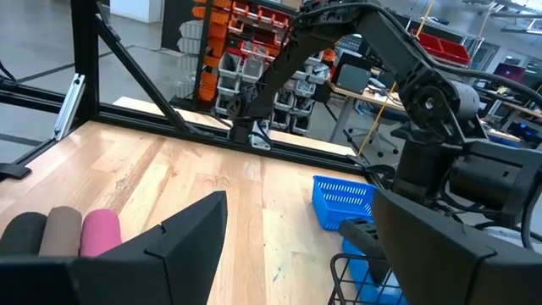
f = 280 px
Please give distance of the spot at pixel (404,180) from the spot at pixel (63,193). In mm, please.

510 millimeters

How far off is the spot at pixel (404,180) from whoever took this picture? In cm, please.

33.4 centimeters

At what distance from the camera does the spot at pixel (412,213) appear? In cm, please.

8.0 centimeters

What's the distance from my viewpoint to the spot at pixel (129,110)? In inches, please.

27.5 inches

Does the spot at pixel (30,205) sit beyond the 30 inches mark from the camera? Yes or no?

no

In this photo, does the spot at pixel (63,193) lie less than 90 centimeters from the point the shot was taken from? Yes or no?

yes

